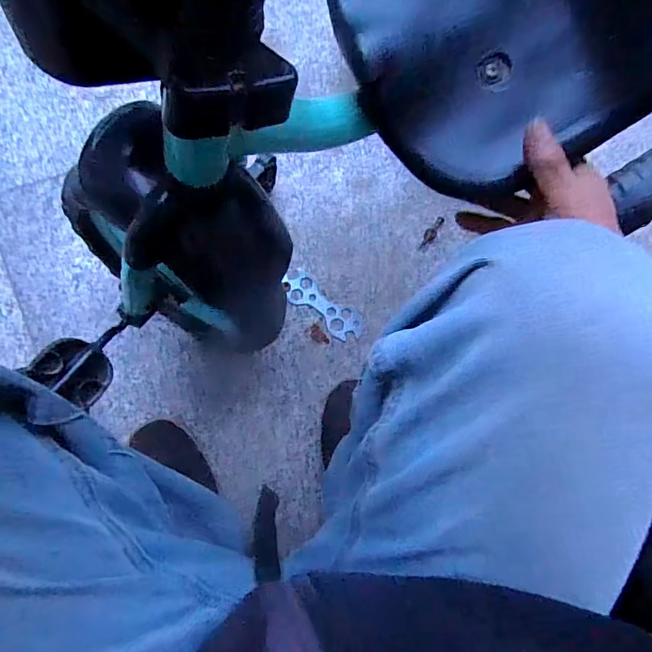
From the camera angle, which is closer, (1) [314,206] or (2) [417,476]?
(2) [417,476]

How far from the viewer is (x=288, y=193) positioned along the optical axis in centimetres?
58.8

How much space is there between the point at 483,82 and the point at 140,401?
0.480m

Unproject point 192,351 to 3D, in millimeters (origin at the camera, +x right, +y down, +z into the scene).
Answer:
(-165, 32, 550)

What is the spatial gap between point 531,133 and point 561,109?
4.4cm

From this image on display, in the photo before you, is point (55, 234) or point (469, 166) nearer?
point (469, 166)

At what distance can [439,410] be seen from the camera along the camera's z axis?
20.1 cm

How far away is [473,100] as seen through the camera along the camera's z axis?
330 mm

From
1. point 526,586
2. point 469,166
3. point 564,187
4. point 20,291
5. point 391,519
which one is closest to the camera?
point 526,586

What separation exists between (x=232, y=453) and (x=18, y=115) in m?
0.488

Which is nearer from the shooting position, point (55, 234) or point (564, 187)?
point (564, 187)

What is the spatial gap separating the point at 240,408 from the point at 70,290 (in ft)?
0.817

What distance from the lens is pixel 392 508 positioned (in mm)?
235

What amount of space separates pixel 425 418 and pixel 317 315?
0.380 m

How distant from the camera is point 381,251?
60.0 centimetres

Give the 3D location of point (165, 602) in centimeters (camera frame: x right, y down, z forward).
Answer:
(-9.2, 15.9, 25.6)

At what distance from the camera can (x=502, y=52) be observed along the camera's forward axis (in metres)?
0.318

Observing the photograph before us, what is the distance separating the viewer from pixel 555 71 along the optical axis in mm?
308

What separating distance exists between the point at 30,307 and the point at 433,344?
516 mm

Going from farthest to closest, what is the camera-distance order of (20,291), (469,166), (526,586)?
(20,291) > (469,166) > (526,586)

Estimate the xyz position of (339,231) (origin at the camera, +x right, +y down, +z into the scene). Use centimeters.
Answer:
(1.8, -12.6, 59.2)

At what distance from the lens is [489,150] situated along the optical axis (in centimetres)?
33.4

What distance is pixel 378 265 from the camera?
59.8 cm
